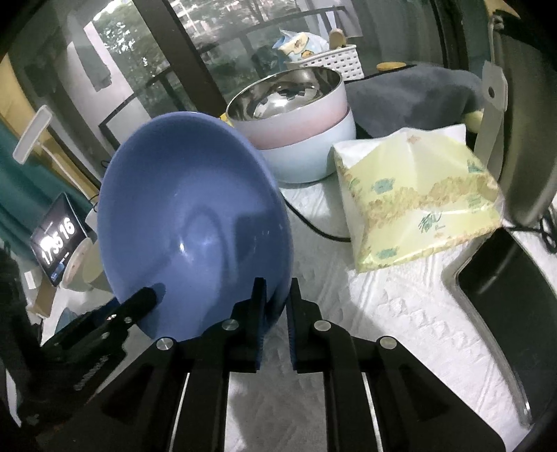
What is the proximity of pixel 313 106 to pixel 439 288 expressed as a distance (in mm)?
161

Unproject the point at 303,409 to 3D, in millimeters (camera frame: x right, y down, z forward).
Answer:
(18, 116, 99)

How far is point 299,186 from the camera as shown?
0.24 metres

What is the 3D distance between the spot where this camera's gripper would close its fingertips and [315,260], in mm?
52

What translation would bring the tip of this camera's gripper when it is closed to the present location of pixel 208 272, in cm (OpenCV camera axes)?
(-5.8, 0.2, 4.3)

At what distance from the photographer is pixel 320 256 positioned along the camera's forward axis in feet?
0.56

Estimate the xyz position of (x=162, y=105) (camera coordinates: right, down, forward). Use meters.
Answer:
(-1.020, -1.085, 1.499)

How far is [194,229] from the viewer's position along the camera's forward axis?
0.17 m

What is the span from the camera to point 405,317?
0.11 meters

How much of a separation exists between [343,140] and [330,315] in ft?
0.47

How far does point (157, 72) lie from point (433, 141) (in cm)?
208.1

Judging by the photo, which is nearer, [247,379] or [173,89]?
[247,379]

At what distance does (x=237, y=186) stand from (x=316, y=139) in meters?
0.08

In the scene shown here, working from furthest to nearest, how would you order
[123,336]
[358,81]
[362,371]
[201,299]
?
[358,81]
[201,299]
[123,336]
[362,371]

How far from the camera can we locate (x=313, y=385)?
0.11 metres

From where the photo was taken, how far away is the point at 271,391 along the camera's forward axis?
114mm

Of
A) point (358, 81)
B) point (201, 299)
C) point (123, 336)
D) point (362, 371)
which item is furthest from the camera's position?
point (358, 81)

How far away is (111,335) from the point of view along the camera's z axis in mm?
93

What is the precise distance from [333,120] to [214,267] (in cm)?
15.7

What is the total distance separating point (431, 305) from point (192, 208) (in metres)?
0.19

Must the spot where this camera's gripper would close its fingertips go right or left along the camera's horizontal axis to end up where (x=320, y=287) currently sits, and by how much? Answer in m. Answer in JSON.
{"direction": "right", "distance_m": 0.032}

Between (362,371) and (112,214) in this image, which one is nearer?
(362,371)

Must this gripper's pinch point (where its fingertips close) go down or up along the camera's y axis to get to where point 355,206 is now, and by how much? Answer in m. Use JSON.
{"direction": "up", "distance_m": 0.049}

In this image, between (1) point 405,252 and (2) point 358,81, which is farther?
(2) point 358,81

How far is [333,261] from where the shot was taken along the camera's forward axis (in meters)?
0.16

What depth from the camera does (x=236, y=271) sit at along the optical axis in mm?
160

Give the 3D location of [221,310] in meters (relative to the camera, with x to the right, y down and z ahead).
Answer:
(-0.041, 0.064, 0.152)
